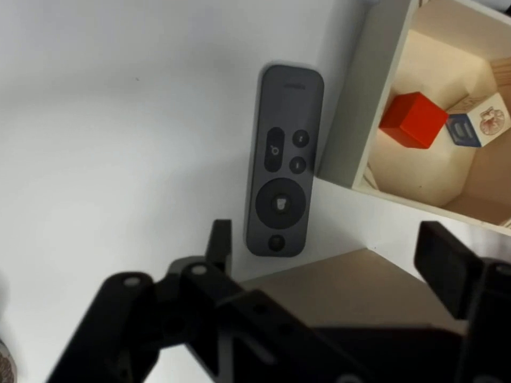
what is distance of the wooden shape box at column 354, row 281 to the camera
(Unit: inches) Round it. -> About 10 in.
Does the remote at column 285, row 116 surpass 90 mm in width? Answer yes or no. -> No.
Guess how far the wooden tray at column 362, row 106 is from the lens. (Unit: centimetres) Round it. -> About 26 cm.
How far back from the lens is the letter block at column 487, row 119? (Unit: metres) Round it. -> About 0.28 m.
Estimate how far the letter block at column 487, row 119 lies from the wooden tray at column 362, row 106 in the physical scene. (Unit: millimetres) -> About 104 mm.
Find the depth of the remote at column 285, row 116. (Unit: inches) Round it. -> About 11 in.
